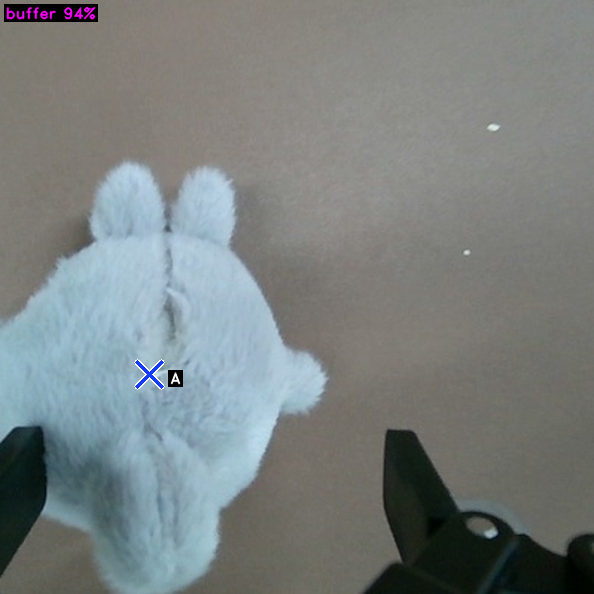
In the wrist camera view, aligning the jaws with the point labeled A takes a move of 1.5 centimetres to the left and 3.0 centimetres up.
